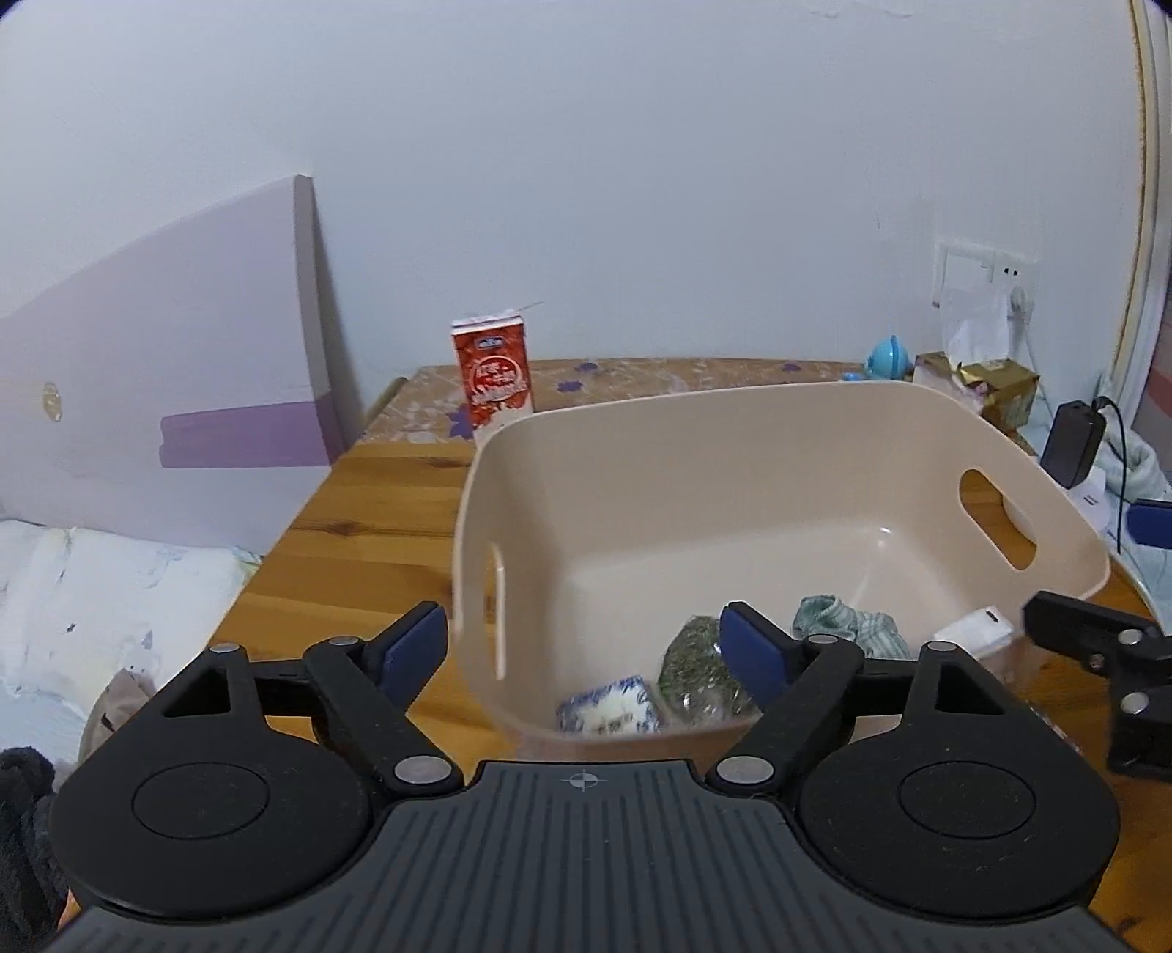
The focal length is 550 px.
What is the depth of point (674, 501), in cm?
34.6
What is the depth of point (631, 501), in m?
0.341
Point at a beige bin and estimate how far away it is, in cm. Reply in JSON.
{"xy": [770, 426], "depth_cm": 32.5}
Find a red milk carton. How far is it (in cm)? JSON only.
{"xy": [497, 378], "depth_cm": 43.3}
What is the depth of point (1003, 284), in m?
0.526
